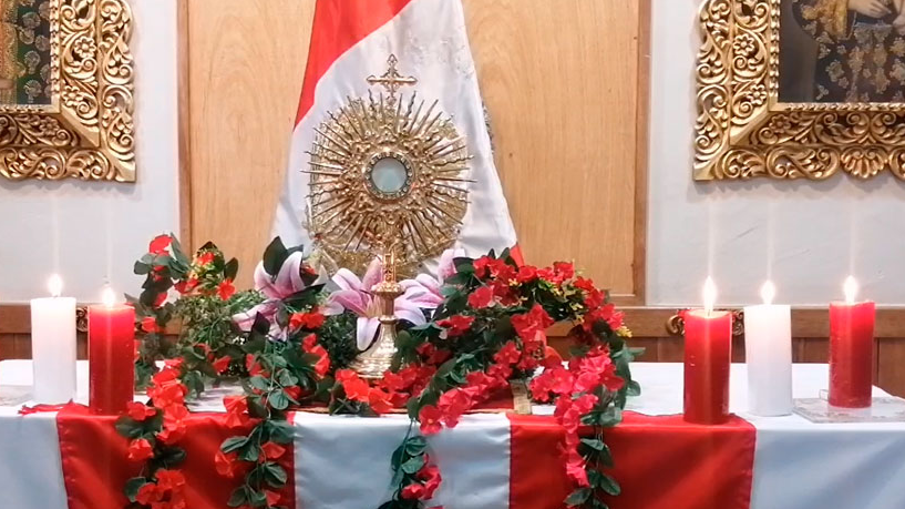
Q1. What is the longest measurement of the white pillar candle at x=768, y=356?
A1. 20.5 centimeters

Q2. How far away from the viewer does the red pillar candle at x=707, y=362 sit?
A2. 212.5 centimeters

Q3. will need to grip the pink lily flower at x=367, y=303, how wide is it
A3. 17.5 centimeters

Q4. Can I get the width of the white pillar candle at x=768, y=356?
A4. 7.0 centimeters

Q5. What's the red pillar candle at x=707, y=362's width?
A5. 6.8 centimeters

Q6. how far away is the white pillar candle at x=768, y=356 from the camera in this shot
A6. 219.0 centimeters

